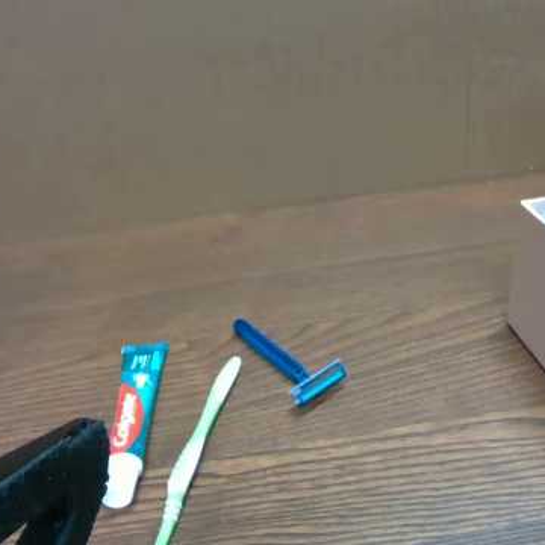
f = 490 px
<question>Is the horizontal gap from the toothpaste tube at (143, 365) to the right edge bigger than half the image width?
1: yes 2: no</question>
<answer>1</answer>
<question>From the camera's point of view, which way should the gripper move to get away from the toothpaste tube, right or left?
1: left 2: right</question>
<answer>2</answer>
